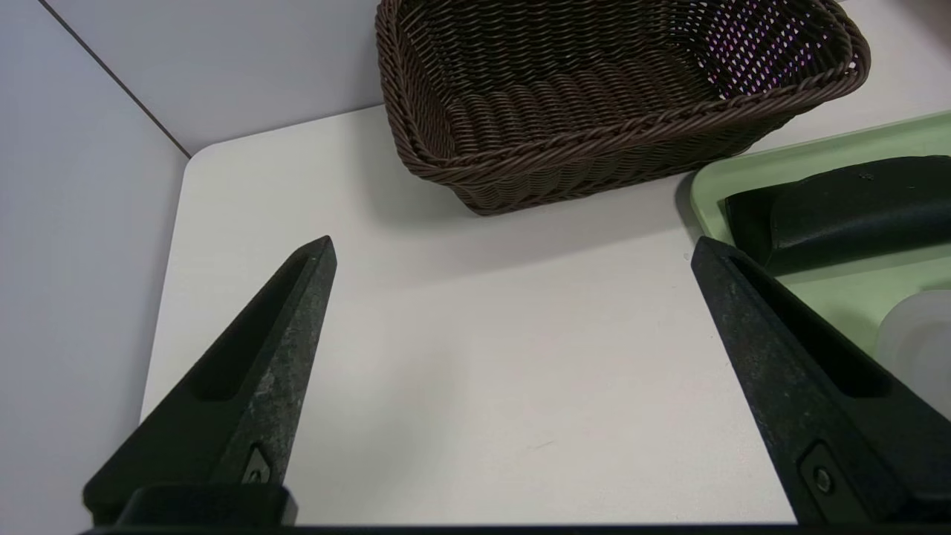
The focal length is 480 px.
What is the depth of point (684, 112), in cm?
28.6
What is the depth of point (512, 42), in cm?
41.6
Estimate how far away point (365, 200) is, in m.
0.41
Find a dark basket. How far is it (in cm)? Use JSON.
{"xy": [609, 89], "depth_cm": 42.3}
